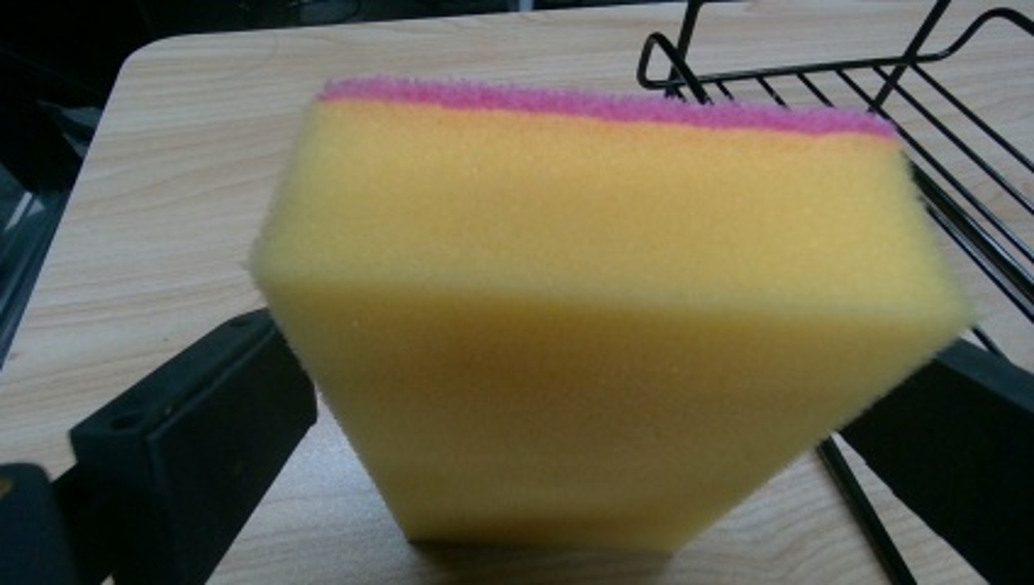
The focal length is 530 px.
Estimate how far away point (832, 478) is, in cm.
14.7
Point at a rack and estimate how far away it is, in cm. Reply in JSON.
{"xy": [974, 198], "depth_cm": 21.7}
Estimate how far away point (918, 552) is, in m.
0.137
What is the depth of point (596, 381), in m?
0.060
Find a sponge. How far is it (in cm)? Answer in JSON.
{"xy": [606, 286], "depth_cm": 4.9}
